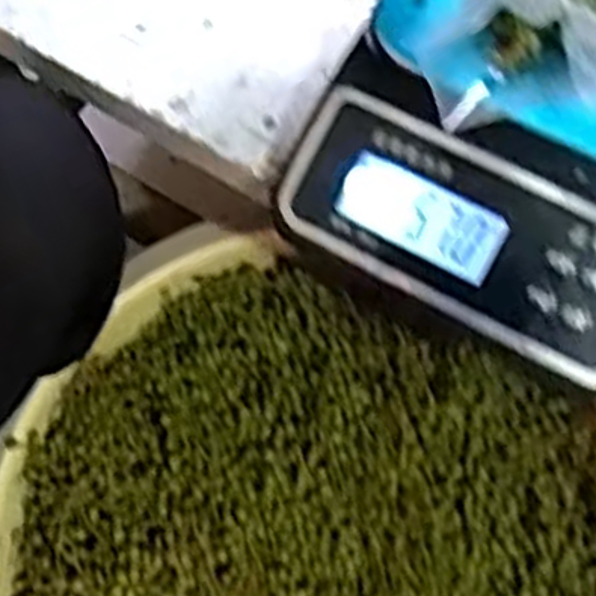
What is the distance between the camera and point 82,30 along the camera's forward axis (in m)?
0.465

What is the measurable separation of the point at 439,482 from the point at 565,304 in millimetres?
131

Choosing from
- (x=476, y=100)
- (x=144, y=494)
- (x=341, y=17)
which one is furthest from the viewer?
(x=144, y=494)

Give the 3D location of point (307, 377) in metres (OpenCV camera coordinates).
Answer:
(0.004, 0.037, 0.526)

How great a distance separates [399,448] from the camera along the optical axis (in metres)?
0.505

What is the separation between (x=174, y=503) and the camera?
50.8cm

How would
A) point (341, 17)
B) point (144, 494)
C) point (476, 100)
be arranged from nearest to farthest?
point (476, 100)
point (341, 17)
point (144, 494)

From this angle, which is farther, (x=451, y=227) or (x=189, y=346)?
(x=189, y=346)

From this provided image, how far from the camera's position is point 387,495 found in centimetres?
50.8

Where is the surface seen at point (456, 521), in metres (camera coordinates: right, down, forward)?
(0.071, 0.099, 0.507)

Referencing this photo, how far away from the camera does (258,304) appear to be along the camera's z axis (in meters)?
0.540

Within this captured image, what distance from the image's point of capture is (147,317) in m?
0.554

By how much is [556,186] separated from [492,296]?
0.048 m

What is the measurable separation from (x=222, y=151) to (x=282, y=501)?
16.6 centimetres

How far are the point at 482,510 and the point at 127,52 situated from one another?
0.858ft

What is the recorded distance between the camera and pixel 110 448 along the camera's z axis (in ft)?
1.701

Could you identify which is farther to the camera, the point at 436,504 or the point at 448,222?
the point at 436,504

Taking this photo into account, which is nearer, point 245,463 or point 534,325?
point 534,325

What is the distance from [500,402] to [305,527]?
0.369 feet

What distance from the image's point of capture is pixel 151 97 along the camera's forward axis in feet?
1.496

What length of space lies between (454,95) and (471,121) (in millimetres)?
12

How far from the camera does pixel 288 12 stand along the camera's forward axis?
1.539 ft

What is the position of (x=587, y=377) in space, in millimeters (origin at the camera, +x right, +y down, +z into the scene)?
(106, 28, 409)
